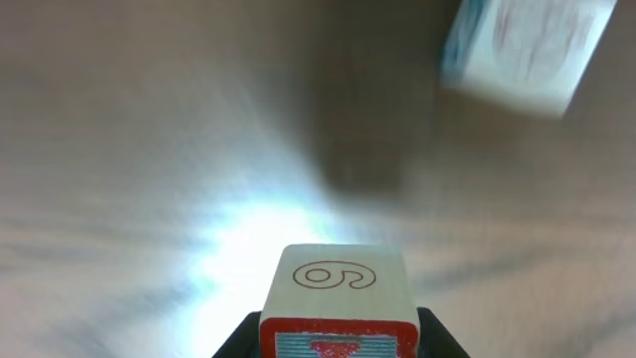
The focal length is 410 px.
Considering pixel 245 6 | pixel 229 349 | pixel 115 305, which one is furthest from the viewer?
pixel 115 305

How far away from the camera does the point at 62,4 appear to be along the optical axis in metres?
0.137

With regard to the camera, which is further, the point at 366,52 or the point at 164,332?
the point at 164,332

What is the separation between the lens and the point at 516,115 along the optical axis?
137 millimetres

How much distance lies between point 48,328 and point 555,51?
0.204 m

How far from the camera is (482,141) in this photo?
0.458 feet

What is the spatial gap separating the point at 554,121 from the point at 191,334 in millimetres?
157

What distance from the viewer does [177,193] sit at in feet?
0.492

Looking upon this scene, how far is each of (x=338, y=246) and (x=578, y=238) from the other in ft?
0.331

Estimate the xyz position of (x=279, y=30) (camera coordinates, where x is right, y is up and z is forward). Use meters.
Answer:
(-0.012, 0.048, 0.135)

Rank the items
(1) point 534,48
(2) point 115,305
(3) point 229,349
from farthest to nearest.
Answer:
(2) point 115,305, (1) point 534,48, (3) point 229,349

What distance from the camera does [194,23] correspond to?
0.446 ft

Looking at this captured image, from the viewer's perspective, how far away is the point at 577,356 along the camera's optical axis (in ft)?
0.515

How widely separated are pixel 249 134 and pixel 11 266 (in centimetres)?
10.9

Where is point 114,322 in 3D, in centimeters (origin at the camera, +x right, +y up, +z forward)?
(-8.2, -5.7, 16.4)

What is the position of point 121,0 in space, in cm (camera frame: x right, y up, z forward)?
(-6.3, 5.8, 13.5)

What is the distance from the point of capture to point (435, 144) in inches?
5.54

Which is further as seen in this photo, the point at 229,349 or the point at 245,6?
the point at 245,6

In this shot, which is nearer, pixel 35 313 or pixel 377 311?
pixel 377 311

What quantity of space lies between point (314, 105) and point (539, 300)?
4.44 inches

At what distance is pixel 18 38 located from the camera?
14.0 centimetres

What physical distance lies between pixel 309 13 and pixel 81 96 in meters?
0.083

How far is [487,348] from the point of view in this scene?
158 millimetres
